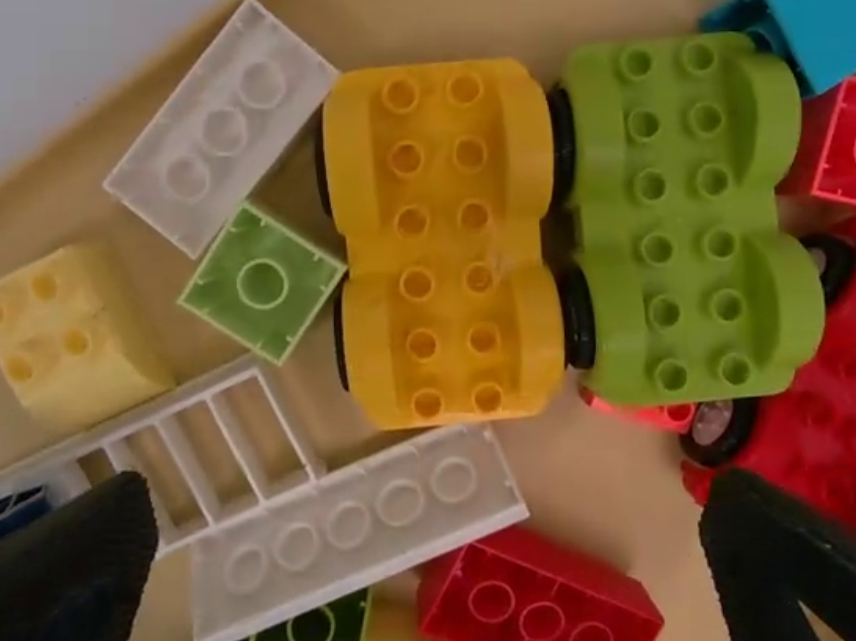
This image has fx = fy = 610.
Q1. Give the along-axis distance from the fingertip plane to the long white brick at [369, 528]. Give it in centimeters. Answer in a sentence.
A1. Moving straight along its axis, the tool tip reaches the level of the long white brick at [369, 528] after 5.4 centimeters.

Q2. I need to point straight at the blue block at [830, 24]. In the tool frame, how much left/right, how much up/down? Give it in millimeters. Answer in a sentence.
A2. In the gripper's frame, pointing the fingers straight at the blue block at [830, 24] calls for a shift of 101 millimeters right and 64 millimeters up.

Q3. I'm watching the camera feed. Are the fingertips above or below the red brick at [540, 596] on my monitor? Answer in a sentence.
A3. The fingertips appear above the red brick at [540, 596] in the image.

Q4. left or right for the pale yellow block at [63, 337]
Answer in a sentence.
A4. To grasp the pale yellow block at [63, 337], the jaws have to slide left.

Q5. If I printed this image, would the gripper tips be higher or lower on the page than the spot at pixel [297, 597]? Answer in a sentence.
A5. The gripper tips are higher in the image.

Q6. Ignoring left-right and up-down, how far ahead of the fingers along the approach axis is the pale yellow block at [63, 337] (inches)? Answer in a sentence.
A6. In the gripper's forward direction, the gap from the tips to the pale yellow block at [63, 337] measures 2.8 inches.

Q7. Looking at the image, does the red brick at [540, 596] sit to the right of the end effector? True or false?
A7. true

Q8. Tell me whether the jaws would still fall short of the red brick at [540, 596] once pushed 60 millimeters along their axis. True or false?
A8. false

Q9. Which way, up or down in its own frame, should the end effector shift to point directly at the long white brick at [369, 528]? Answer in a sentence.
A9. In gripper coordinates, the vertical direction toward the long white brick at [369, 528] is down.

